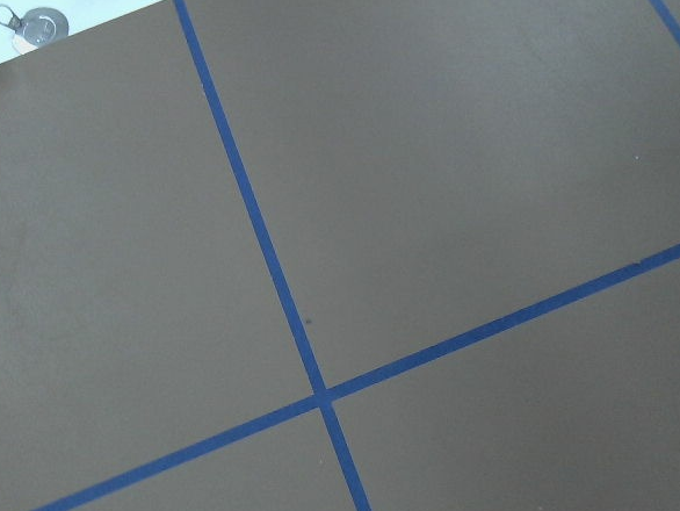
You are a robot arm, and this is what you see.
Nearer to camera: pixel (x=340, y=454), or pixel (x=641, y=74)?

Pixel (x=340, y=454).

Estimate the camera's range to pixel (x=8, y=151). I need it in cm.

About 49.5 cm.

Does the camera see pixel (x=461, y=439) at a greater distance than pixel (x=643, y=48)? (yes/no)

No.

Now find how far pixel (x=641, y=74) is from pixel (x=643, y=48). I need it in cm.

About 2.7 cm.

